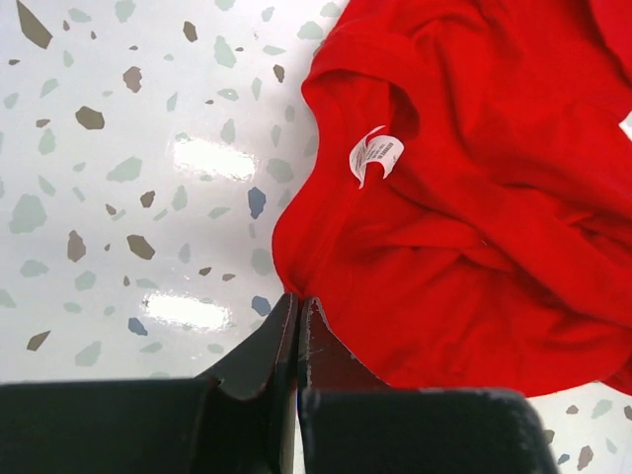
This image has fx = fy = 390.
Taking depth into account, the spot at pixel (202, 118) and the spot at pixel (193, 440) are 26.2 centimetres apart.
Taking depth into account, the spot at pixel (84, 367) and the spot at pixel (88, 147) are 15.0 centimetres apart.
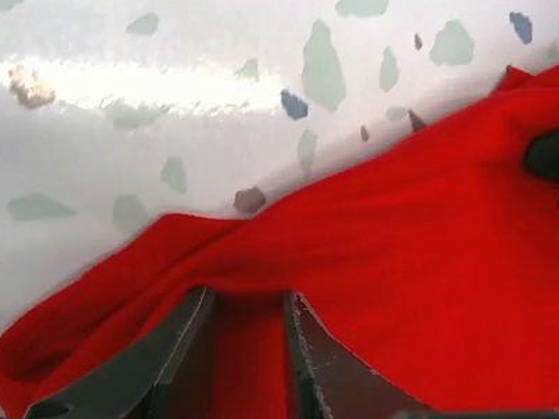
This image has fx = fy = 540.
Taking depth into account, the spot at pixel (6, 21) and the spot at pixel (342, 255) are 10.8 centimetres apart.
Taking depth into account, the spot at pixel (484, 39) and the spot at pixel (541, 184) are 5.9 centimetres apart.
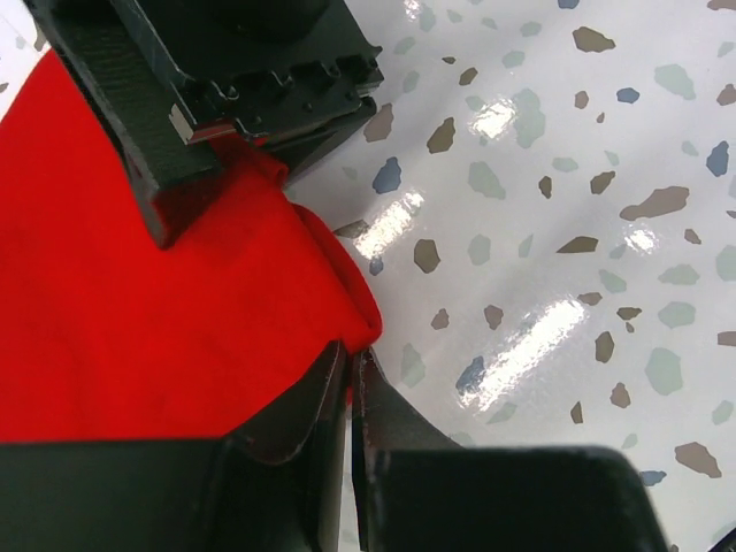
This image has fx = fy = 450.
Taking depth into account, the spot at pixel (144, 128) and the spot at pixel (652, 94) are 21.2 centimetres apart.
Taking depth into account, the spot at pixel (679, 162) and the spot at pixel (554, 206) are 5.8 centimetres apart.
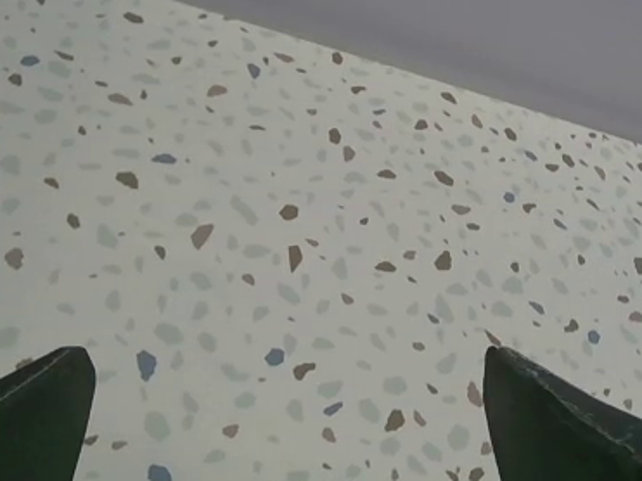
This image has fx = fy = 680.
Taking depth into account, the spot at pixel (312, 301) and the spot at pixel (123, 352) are 14.5 centimetres apart.
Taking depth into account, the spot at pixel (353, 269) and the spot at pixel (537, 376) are 42.4 centimetres apart.
